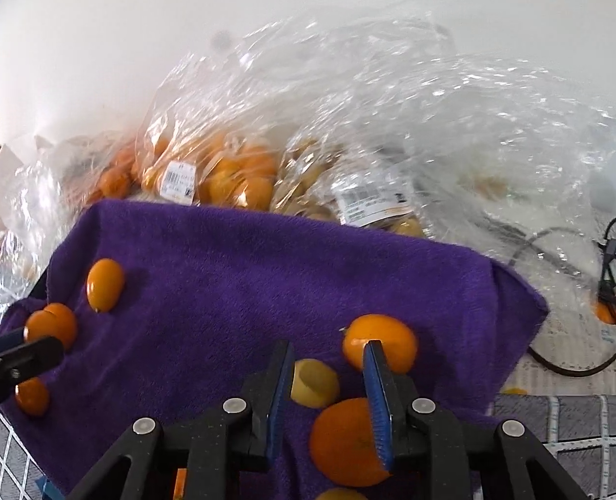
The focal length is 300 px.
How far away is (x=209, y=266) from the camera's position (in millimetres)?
207

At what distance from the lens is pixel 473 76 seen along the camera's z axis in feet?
0.519

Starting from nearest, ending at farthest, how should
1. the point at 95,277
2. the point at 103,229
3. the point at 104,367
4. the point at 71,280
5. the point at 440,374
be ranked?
the point at 440,374
the point at 104,367
the point at 95,277
the point at 71,280
the point at 103,229

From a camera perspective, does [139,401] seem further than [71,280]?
No

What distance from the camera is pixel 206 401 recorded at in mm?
142

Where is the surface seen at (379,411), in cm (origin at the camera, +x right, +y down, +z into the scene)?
(2.0, 4.5, 7.4)

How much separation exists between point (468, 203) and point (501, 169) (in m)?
0.046

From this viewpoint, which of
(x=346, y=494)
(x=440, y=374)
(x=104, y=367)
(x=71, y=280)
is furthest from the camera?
(x=71, y=280)

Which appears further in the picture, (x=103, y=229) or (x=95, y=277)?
(x=103, y=229)

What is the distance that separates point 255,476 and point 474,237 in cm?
19.8

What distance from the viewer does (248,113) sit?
0.840ft

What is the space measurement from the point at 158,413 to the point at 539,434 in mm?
213

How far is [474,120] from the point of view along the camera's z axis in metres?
0.177

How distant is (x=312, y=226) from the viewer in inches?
7.00

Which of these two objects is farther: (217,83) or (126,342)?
(217,83)

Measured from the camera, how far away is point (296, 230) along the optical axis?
181 millimetres

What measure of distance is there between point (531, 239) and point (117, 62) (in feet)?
1.687

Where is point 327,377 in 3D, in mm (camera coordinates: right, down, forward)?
(8, 59, 129)

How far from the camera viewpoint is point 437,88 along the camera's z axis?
7.03 inches

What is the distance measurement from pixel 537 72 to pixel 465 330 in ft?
0.600

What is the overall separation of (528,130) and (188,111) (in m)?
0.299

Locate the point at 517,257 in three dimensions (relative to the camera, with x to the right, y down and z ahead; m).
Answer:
(0.149, 0.003, 0.177)

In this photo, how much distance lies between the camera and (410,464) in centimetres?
5.8
